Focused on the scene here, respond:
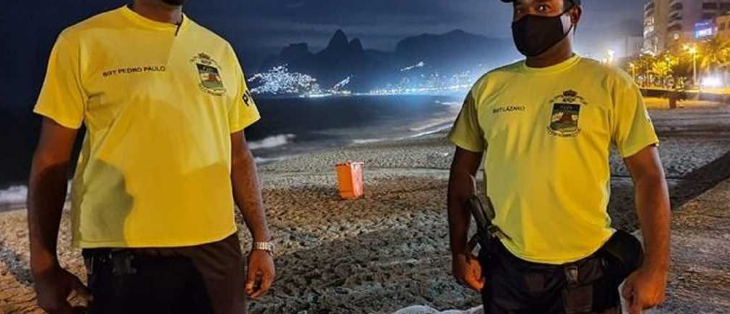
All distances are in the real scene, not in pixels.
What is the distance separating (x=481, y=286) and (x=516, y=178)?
0.47 metres

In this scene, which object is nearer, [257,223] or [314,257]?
[257,223]

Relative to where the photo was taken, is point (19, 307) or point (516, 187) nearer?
point (516, 187)

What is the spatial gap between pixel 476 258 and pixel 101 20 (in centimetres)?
157

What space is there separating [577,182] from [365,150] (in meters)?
23.1

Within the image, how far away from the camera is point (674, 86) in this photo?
69668 mm

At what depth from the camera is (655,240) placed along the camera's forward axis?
7.15 ft

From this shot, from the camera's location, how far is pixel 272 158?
105ft

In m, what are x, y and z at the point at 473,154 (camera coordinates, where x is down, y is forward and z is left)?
(-0.01, 2.56, -0.43)

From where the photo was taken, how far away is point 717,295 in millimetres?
3778

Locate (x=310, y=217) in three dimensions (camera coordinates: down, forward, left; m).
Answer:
(1.02, 10.81, 0.91)

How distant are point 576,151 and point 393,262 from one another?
5.54m

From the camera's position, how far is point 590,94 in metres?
2.19

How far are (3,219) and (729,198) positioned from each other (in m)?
12.4

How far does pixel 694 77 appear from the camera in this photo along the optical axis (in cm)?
6511

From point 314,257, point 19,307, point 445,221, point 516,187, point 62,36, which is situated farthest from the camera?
point 445,221

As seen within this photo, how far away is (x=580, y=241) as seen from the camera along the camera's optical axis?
7.34 feet

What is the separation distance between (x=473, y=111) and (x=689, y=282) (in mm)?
2398

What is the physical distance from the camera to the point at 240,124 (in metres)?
2.33

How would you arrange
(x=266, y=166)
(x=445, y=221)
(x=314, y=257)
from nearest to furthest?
(x=314, y=257) < (x=445, y=221) < (x=266, y=166)

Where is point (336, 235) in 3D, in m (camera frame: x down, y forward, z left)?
(1.13, 9.34, 0.41)

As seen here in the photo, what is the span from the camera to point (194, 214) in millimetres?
2051
